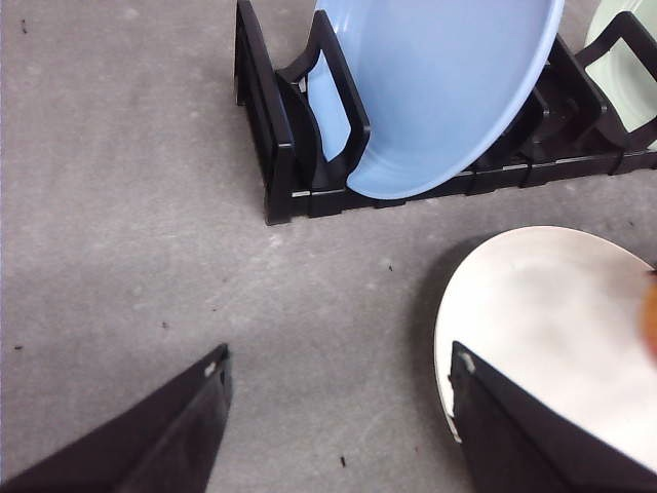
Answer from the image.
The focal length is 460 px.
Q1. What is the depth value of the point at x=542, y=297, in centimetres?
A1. 32.9

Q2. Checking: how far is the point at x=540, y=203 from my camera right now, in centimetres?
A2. 38.0

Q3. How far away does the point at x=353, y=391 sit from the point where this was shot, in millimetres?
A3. 276

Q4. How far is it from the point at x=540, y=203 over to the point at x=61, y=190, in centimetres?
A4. 34.9

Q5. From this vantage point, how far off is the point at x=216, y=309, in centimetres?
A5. 28.2

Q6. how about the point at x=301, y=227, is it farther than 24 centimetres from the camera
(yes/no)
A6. Yes

